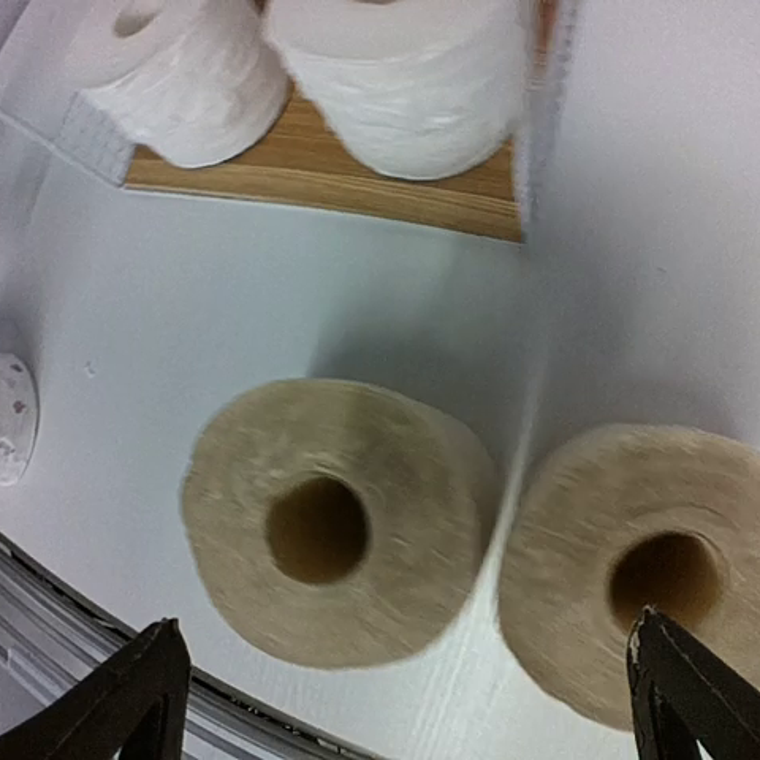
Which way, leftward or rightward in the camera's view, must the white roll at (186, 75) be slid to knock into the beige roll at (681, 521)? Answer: Rightward
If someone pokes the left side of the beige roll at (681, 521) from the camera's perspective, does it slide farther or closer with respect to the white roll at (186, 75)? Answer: Farther
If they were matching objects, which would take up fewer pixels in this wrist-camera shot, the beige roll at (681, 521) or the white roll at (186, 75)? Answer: The white roll
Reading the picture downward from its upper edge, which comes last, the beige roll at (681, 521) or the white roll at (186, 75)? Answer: The beige roll
